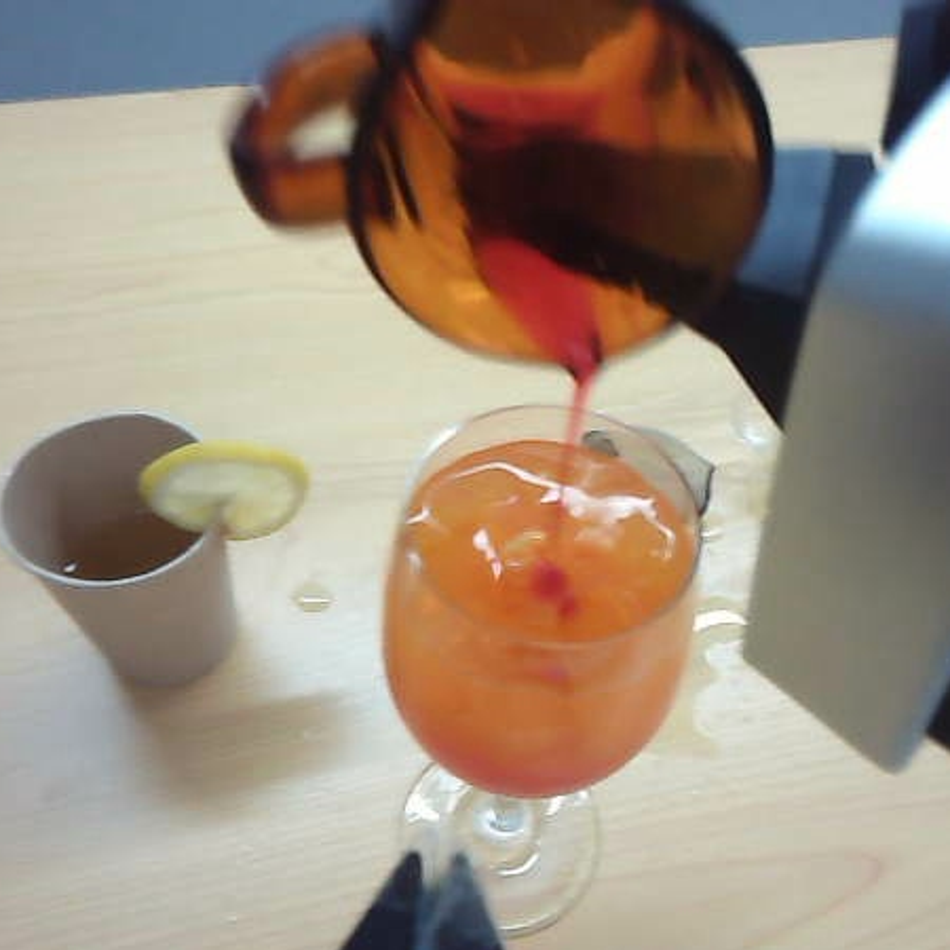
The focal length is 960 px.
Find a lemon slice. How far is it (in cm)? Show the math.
Location: (237, 484)
Edges: (143, 471), (303, 502)
Apparent size = √((303 - 143)² + (502 - 471)²) = 163 px
Real size ≈ 5.3 cm
Distance from the camera = focal length × real size / apparent size = 960 × 5.3 / 163 = 31.2 cm
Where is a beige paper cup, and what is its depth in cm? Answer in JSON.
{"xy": [138, 581], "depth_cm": 31.0}
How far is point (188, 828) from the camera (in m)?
0.355
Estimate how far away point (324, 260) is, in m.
0.555
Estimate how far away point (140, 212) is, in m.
0.567
